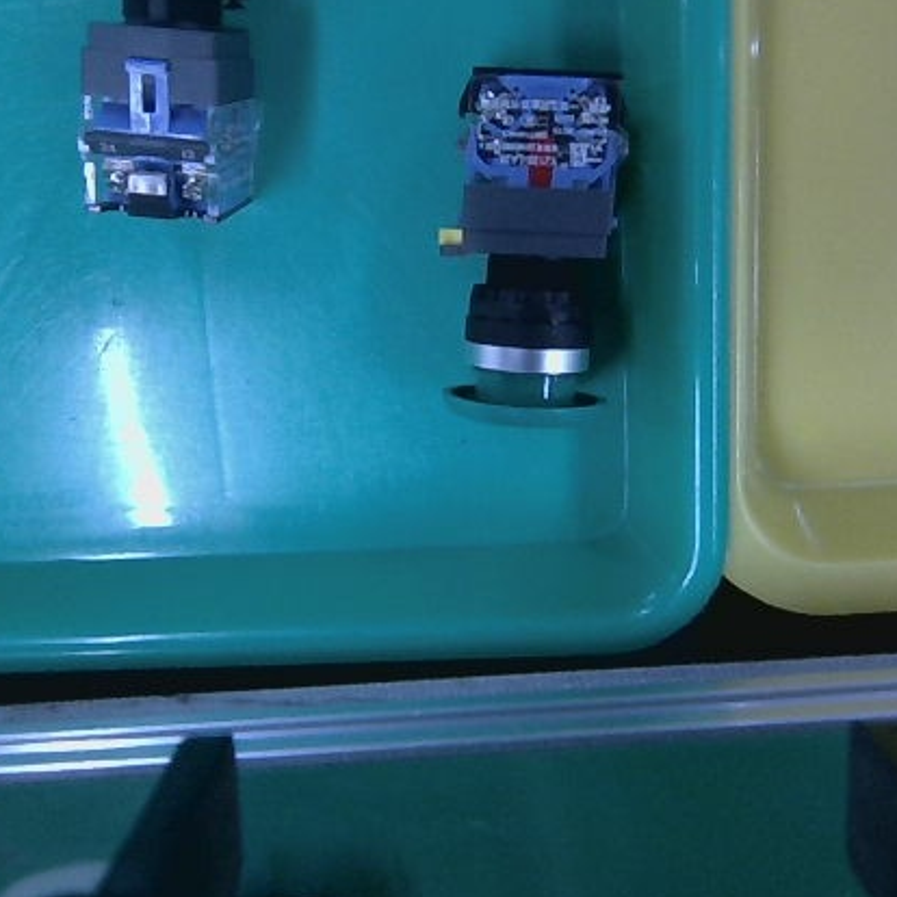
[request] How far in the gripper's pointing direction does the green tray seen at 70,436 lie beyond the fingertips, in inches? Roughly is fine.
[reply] I'd say 4 in.
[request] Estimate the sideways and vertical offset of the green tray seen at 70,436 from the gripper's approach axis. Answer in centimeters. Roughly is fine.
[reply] Move the gripper 11 cm left and 3 cm up.
